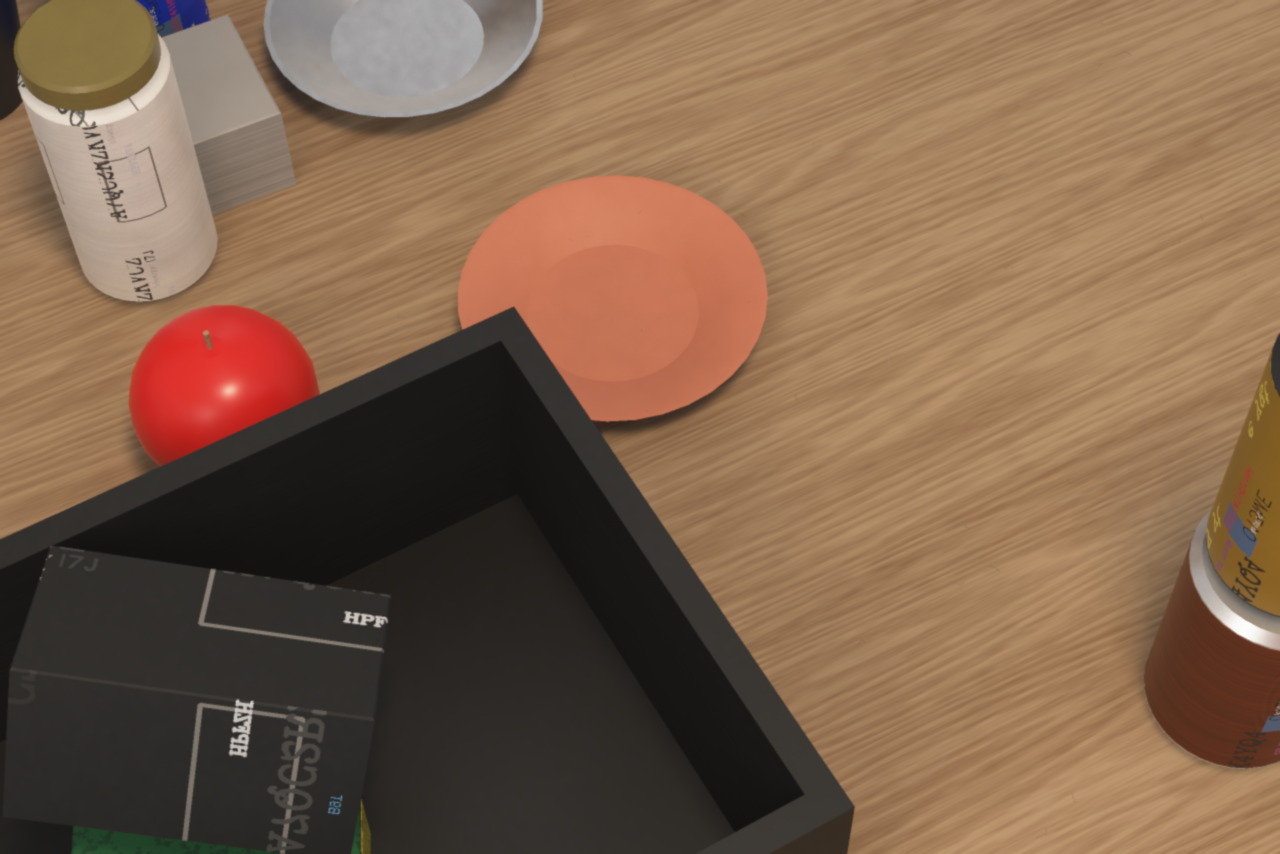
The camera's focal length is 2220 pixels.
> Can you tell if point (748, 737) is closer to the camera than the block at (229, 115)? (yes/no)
Yes
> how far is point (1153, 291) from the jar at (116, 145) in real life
49.1 centimetres
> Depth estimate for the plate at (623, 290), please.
107.2 centimetres
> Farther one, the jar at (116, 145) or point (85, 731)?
The jar at (116, 145)
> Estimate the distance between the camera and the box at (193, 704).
80.2 centimetres
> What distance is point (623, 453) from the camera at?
102.4 centimetres
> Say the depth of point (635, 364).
104.7 centimetres
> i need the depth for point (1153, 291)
107.3 centimetres
